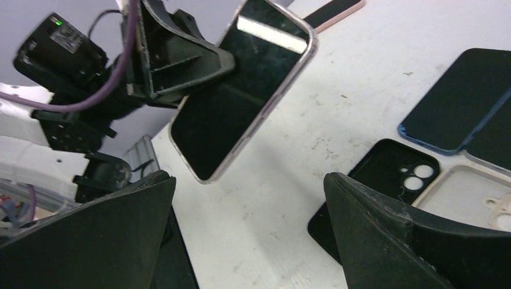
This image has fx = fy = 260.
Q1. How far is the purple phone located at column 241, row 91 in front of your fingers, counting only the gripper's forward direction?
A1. 8 cm or so.

